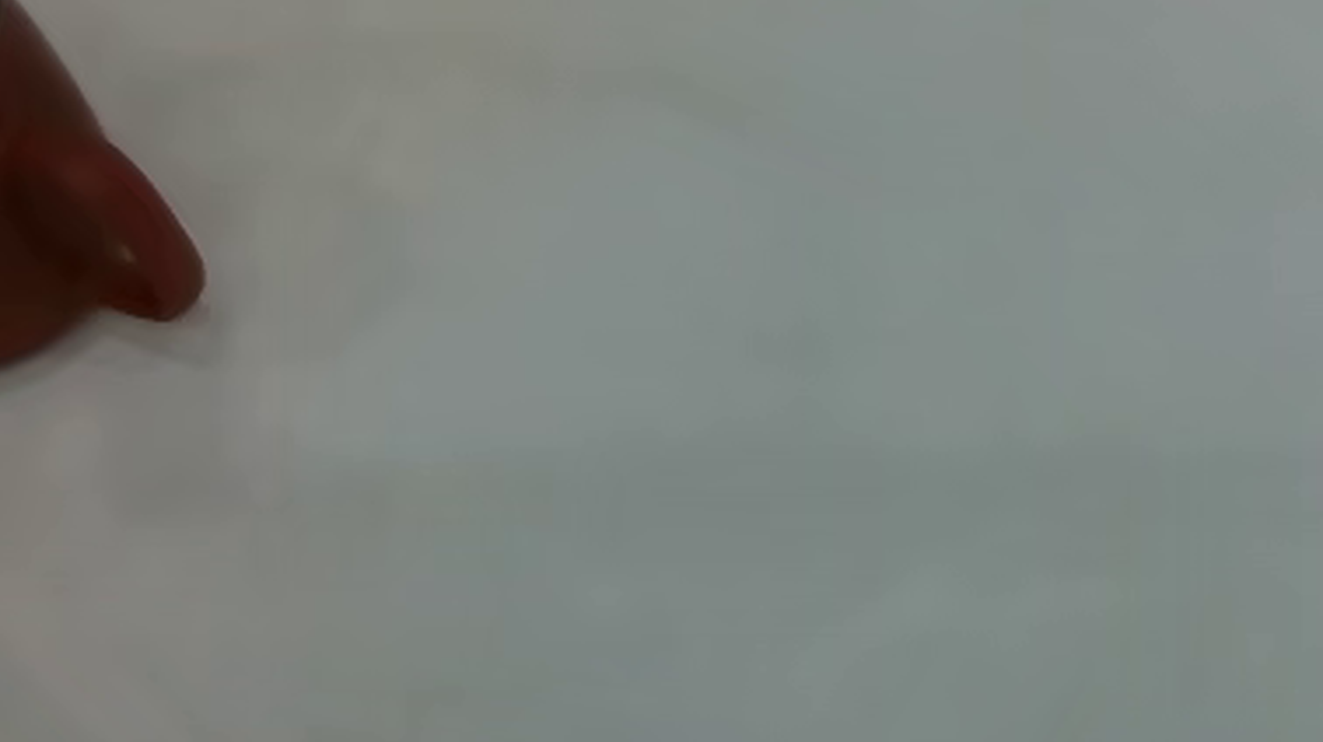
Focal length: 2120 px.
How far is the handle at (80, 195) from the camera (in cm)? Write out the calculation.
Real span ≈ 6.2 cm
Edges: (19, 134), (192, 307)
Span in the image = √((192 − 19)² + (307 − 134)²) = 245 px
Distance from the camera = focal length × real span ÷ span in the image = 2120 × 6.2 ÷ 245 = 53.6 cm
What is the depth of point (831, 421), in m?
0.571
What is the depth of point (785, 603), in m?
0.544
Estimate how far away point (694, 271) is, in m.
0.596
